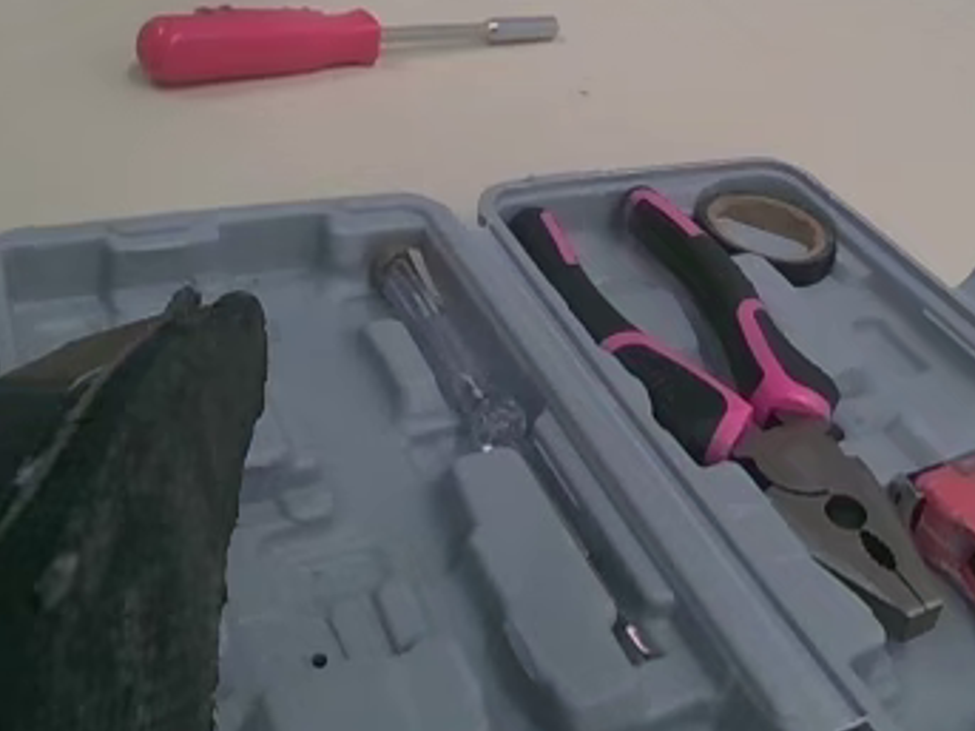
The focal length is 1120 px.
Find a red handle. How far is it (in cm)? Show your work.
Location: (211, 46)
Edges: (137, 52), (378, 30)
Size in the image = sqrt((378 - 137)^2 + (52 - 30)^2) = 242 px
Actual size: about 8.4 cm
Depth = focal length * actual size / size in the image = 1120 * 8.4 / 242 = 38.9 cm
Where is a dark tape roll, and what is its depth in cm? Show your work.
Location: (780, 231)
Edges: (709, 196), (834, 262)
Size in the image = sqrt((834 - 709)^2 + (262 - 196)^2) = 141 px
Actual size: about 4.3 cm
Depth = focal length * actual size / size in the image = 1120 * 4.3 / 141 = 34.2 cm
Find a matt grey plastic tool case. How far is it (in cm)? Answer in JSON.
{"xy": [439, 715], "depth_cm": 17.4}
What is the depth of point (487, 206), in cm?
31.1
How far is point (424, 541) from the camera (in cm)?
21.2
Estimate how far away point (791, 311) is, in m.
0.294
